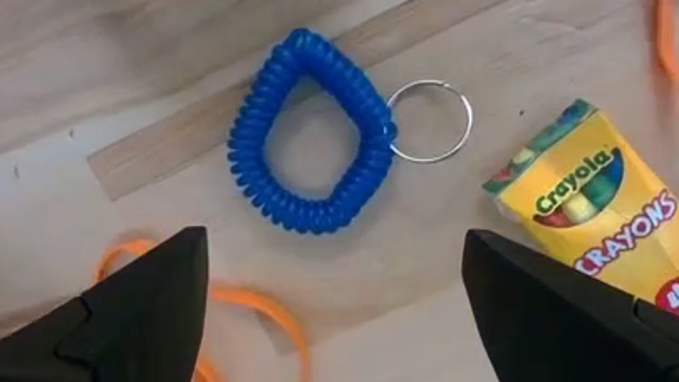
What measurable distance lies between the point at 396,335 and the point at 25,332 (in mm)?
138

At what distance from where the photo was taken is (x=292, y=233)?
16.9 cm

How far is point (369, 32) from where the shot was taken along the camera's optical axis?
0.149 meters

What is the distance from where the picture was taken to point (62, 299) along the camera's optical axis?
17.0 cm

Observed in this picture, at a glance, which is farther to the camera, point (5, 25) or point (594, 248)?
point (594, 248)

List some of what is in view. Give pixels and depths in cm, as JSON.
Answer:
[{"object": "crayon box", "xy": [624, 227], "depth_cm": 15.9}]

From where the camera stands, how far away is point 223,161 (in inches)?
6.25

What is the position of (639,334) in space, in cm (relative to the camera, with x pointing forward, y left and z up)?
(6.8, -3.5, -1.7)

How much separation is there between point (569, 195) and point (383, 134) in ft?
0.175

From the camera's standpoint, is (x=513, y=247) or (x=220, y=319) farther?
(x=220, y=319)

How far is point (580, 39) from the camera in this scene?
0.156 metres

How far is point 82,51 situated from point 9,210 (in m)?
0.056

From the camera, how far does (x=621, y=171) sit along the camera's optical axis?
15.4 centimetres

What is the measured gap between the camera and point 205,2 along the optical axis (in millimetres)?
142

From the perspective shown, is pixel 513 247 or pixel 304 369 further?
pixel 304 369

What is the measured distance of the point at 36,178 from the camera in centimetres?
15.5

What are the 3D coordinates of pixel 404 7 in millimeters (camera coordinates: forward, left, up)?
(148, -17, 50)

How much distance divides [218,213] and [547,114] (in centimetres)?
10.1
